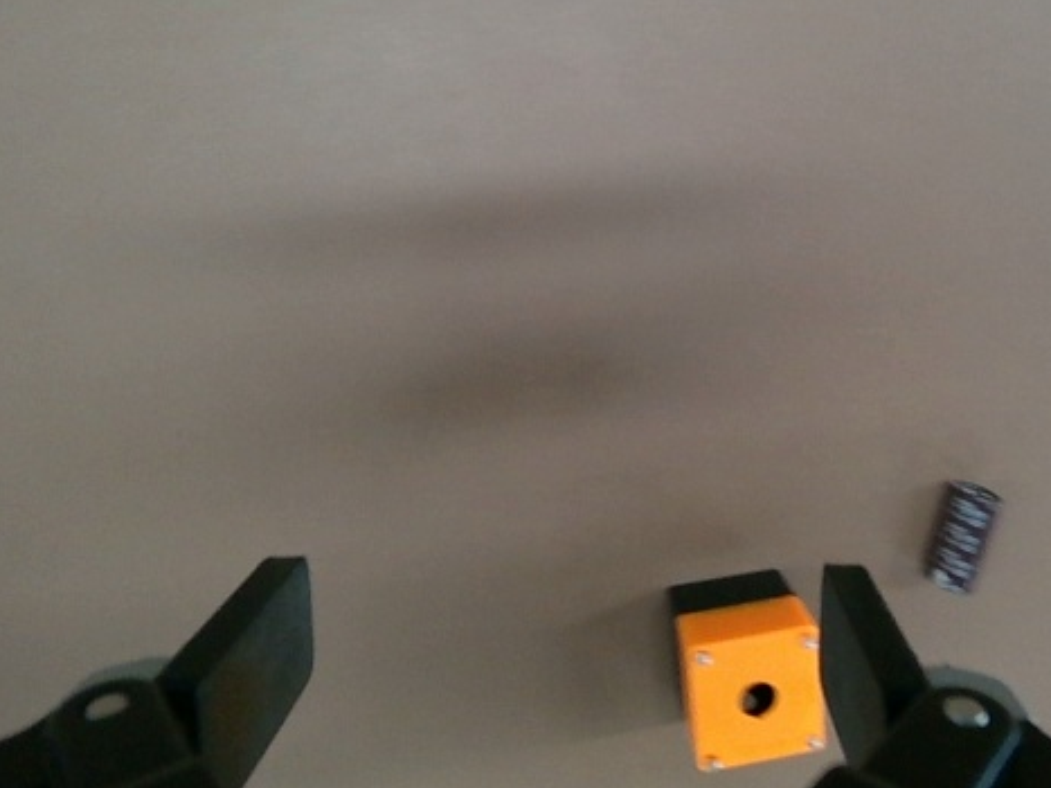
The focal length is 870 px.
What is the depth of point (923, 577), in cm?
54.5
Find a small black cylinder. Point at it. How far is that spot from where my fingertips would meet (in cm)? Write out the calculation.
Where the fingertips would meet: pixel (574, 586), depth: about 16.4 cm
Small black cylinder: pixel (968, 507), depth: about 51.9 cm
Forward = object depth - fingertip depth = 51.9 - 16.4 = 35.5 cm
Right of the fingertips: about 21.3 cm
Down from the fingertips: about 8.3 cm
Straight-line distance = sqrt(forward^2 + right^2 + down^2) = sqrt(35.5^2 + 21.3^2 + 8.3^2) = 42.2 cm
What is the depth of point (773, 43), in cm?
47.4
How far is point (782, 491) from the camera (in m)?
0.520
